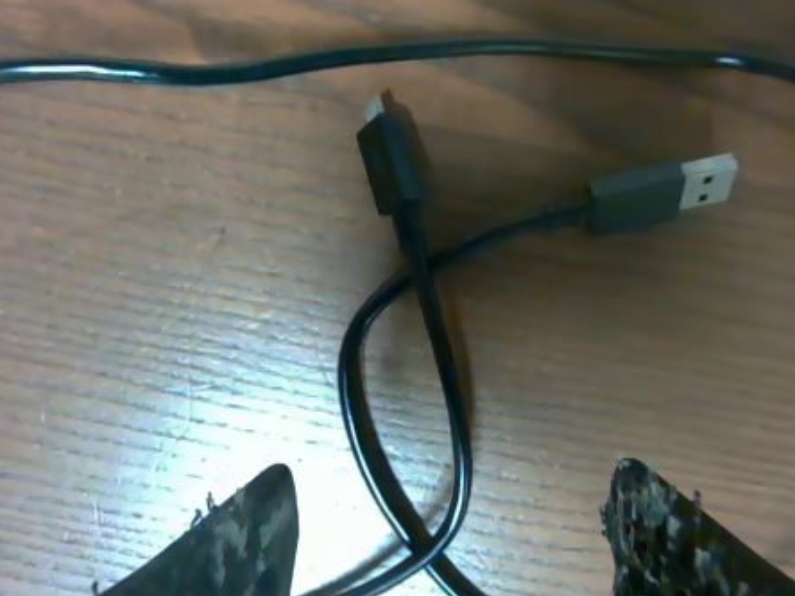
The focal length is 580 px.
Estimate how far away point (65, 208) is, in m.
0.144
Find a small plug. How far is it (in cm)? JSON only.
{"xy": [391, 153], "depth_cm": 13.4}
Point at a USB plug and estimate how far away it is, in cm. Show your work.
Position in the image: (665, 188)
Edges: (656, 164), (668, 219)
Size in pixels = √((668 - 656)² + (219 - 164)²) = 56 px
True size ≈ 1.4 cm
Depth = focal length · true size / size in pixels = 580 · 1.4 / 56 = 14.5 cm
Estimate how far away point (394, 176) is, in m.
0.134
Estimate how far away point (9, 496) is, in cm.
14.9
